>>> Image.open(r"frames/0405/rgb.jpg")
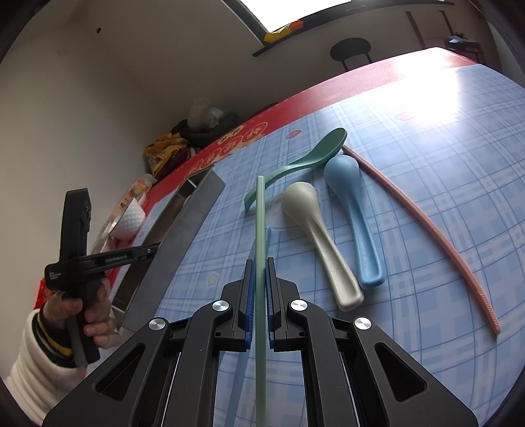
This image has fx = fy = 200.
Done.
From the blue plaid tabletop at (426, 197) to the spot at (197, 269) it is 242 mm.
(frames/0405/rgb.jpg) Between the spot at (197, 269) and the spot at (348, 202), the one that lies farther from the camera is the spot at (197, 269).
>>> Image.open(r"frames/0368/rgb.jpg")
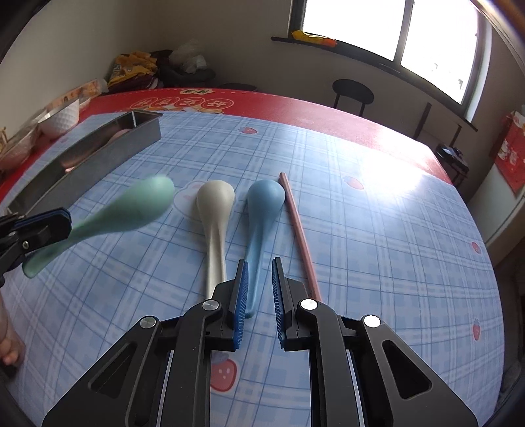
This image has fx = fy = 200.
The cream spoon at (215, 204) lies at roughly 169 mm from the camera.
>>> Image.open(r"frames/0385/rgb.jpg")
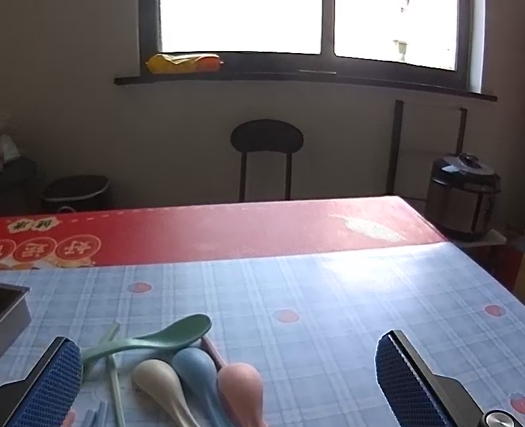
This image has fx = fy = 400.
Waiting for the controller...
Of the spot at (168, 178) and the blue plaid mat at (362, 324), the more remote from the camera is the spot at (168, 178).
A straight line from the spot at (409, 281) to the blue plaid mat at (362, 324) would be 124 mm long.
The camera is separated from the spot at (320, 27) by 1464 mm.
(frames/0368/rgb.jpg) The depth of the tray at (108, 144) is 189 mm.
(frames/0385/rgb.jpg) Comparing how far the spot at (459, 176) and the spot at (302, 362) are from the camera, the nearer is the spot at (302, 362).
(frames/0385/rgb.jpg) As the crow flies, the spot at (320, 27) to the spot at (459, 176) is 765 mm.
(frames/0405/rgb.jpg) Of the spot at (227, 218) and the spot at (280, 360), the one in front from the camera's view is the spot at (280, 360).
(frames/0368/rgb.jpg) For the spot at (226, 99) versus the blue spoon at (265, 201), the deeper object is the spot at (226, 99).
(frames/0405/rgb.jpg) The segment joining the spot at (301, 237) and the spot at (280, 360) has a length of 100 mm.
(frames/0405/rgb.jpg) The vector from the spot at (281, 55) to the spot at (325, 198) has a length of 1156 mm.
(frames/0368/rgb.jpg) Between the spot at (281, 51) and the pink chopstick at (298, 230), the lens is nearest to the pink chopstick at (298, 230).
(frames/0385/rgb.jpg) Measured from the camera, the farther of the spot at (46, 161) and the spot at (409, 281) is the spot at (46, 161).
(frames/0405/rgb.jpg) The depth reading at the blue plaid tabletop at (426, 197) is 113 mm.
